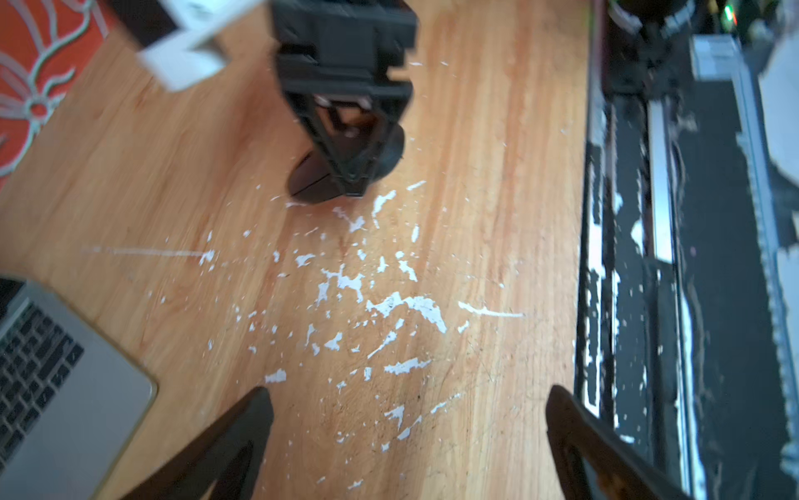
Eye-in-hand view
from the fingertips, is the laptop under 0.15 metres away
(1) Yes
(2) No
2
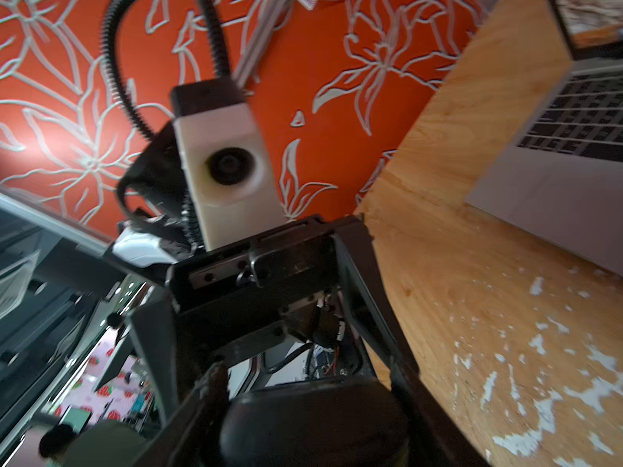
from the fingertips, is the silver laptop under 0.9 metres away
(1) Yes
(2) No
1
